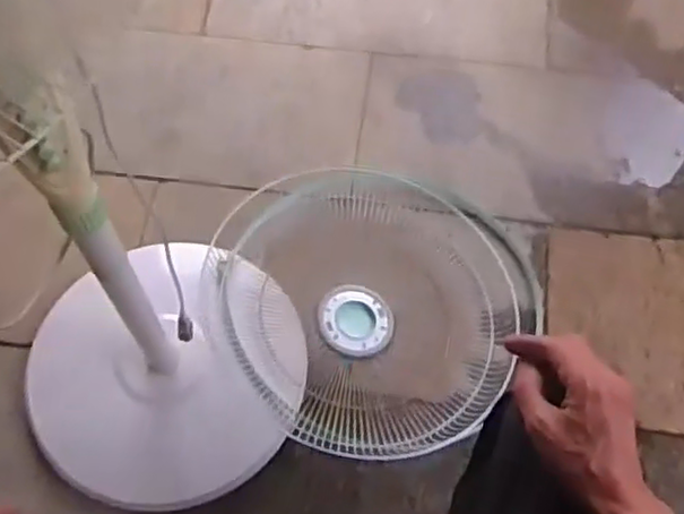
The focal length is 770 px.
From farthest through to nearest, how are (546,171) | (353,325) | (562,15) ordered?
(562,15) > (546,171) > (353,325)

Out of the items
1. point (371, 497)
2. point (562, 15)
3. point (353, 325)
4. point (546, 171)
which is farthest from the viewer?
point (562, 15)

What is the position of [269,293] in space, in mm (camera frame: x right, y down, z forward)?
(-101, 51, 1079)

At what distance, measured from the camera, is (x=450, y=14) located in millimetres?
1395

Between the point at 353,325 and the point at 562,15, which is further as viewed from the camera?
the point at 562,15

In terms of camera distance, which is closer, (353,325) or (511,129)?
(353,325)

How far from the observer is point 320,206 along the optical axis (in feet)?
3.825

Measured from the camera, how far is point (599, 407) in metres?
0.520

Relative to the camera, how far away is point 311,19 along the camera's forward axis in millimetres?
1383

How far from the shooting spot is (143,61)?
1348mm

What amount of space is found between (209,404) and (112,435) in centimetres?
13.1

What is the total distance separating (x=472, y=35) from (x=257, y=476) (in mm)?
849

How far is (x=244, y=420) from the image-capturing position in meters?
0.995

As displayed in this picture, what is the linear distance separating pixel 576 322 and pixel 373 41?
0.604 metres

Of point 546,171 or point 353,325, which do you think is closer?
point 353,325

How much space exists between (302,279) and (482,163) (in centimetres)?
36.1

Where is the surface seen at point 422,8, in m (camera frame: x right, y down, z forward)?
(0.145, -0.448, 1.398)

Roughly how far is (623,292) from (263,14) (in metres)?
0.778

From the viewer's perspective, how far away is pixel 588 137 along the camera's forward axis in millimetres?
1302

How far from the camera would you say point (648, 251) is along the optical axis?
3.906ft

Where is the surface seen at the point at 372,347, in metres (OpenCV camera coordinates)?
(0.043, 0.126, 1.083)

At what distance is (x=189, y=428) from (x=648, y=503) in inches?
24.72

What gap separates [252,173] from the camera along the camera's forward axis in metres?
1.245
